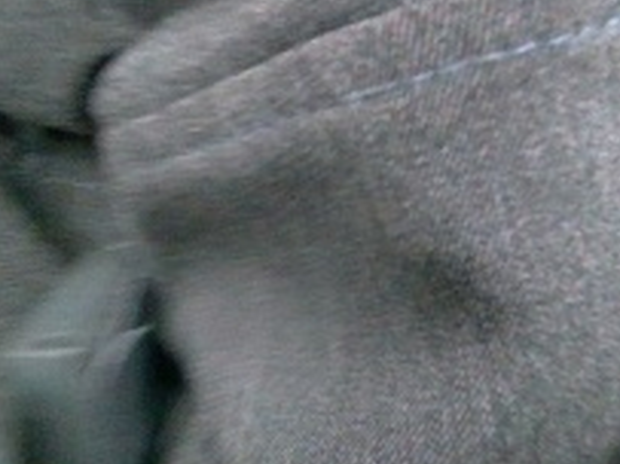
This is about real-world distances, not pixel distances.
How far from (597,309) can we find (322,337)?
3.2 cm

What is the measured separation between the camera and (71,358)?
0.076 m

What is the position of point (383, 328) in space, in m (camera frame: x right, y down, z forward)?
(0.009, 0.012, 0.081)

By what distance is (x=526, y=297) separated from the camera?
73mm

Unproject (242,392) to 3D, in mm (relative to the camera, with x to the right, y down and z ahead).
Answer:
(-8, 20, 82)

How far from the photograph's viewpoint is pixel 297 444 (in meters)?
0.077

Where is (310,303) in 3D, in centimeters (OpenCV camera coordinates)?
(0.0, 0.9, 8.5)

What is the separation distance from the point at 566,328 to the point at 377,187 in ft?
0.085

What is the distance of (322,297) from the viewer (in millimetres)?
85

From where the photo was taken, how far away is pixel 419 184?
0.249 ft

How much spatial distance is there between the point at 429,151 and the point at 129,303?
4.5 centimetres

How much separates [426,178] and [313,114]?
1.5 cm

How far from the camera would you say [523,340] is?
7.4 cm

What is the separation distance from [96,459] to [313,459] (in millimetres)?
25

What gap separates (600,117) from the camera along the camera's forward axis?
73 millimetres

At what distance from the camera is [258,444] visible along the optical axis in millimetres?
78

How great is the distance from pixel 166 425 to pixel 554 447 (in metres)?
0.048

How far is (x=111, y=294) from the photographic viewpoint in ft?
0.296
